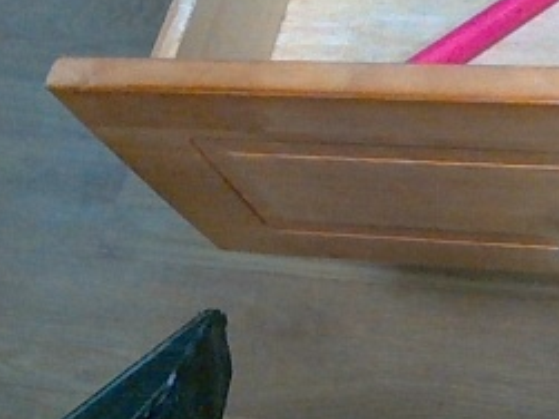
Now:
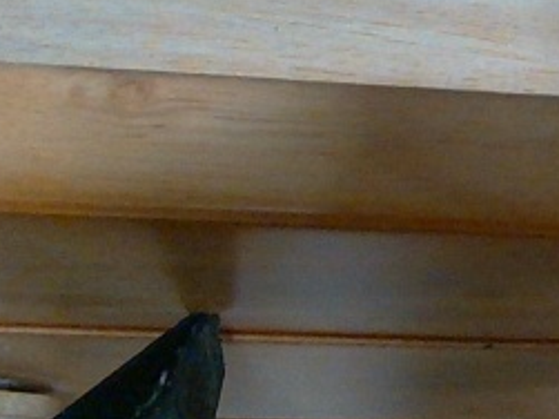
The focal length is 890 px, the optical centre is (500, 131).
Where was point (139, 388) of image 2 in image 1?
on the gripper
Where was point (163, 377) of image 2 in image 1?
on the gripper
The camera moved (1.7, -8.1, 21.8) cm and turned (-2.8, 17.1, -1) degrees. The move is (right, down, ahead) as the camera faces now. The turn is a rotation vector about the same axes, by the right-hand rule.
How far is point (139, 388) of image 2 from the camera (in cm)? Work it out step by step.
Match in image 1: it moves with the camera, so can't triangulate
Depth by eye ≈ 8.1 cm
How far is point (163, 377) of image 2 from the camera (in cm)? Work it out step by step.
Match in image 1: it moves with the camera, so can't triangulate
Depth by eye ≈ 8.2 cm
